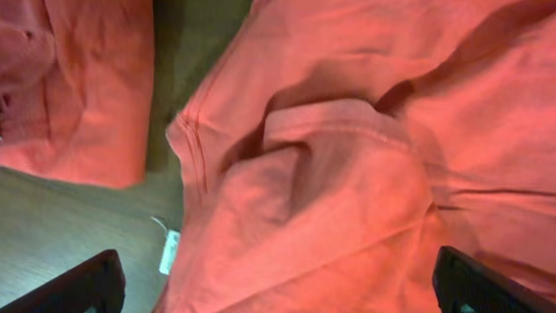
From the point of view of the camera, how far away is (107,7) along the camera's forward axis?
21.8 cm

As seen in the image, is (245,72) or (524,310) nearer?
(524,310)

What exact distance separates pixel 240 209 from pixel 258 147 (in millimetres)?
49

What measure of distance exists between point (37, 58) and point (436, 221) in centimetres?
29.7

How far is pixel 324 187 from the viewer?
7.51 inches

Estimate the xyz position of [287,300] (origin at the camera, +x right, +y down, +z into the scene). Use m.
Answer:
(0.006, 0.088, 0.205)

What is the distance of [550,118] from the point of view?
0.715 ft

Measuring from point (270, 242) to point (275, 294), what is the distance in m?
0.04

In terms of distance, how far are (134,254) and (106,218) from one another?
3.5 centimetres

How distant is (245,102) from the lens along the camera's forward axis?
231 mm

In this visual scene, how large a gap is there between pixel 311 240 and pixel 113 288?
122 mm

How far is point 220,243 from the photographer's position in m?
0.20

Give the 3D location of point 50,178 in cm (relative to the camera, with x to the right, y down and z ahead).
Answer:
(-17.8, 1.8, 26.0)

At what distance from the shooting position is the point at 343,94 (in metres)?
0.23

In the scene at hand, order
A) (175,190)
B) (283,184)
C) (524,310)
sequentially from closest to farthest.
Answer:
(524,310) < (283,184) < (175,190)

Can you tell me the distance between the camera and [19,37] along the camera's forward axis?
0.735ft

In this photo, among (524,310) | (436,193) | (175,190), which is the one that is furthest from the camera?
(175,190)

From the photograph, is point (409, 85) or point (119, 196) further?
point (119, 196)

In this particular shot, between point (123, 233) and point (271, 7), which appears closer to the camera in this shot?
point (271, 7)

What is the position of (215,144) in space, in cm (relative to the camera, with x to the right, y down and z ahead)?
(-4.4, -0.9, 23.4)

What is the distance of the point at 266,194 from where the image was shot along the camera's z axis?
20.2 centimetres

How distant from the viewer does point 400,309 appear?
0.722ft

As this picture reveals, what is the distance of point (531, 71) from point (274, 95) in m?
0.17
